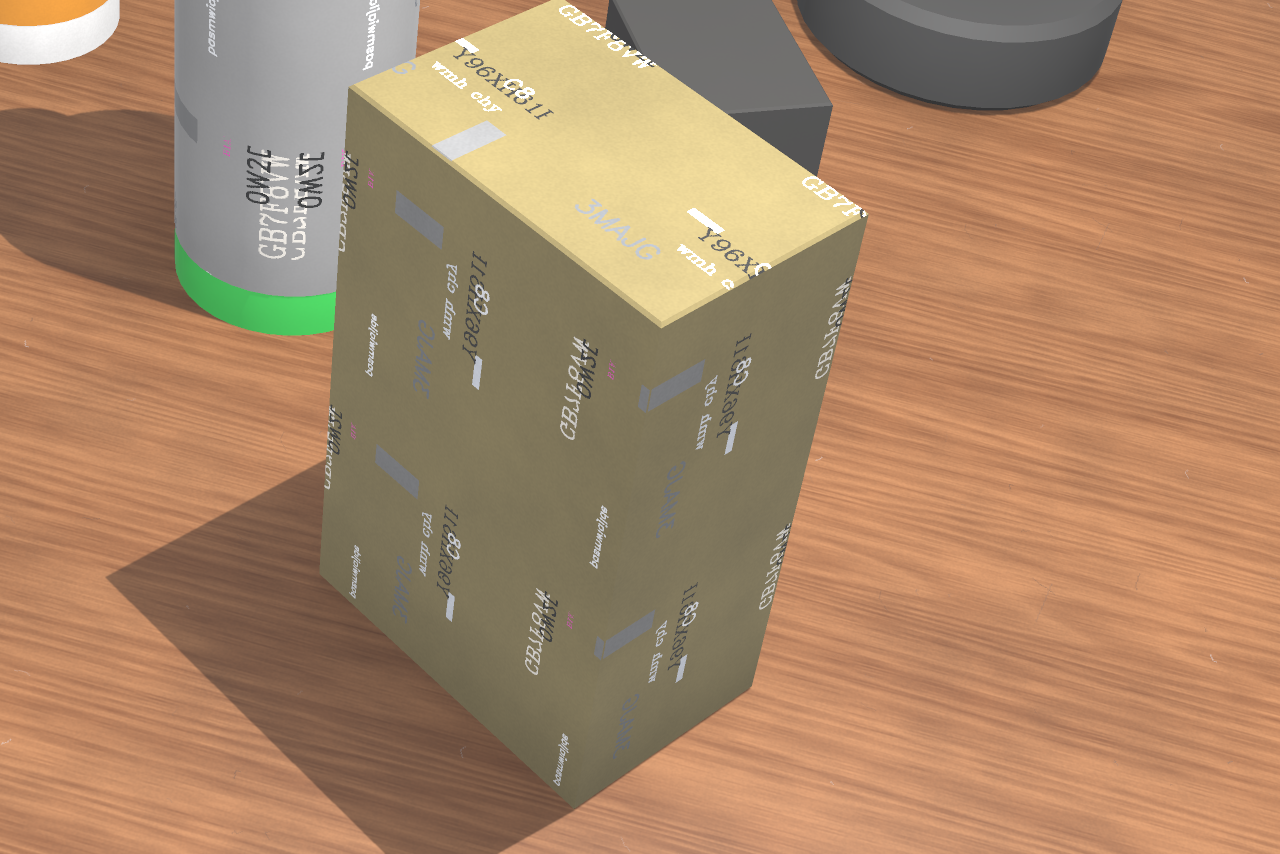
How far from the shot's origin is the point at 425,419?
22.50 inches

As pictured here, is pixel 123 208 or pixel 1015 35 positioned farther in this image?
pixel 1015 35

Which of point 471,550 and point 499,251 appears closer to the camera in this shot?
point 499,251

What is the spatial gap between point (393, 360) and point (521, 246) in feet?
0.226

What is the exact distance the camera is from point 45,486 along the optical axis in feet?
2.145

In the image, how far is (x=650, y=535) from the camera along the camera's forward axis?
54.1cm

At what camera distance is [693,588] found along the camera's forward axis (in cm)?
57.4

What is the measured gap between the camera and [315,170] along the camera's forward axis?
0.670 meters

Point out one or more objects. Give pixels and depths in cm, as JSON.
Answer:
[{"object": "box", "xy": [573, 385], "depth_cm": 52.2}]

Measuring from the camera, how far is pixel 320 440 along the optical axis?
68.0cm

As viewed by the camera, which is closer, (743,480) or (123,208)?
(743,480)

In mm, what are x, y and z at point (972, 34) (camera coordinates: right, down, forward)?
(111, -131, 814)

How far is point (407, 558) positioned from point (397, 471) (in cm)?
2.6

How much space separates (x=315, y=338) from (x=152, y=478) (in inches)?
2.89

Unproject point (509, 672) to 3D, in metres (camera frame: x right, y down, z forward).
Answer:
(-0.032, 0.059, 0.593)

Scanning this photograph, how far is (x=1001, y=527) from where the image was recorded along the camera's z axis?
69.0 centimetres

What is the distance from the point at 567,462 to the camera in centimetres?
53.6

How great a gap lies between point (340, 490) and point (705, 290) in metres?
0.152
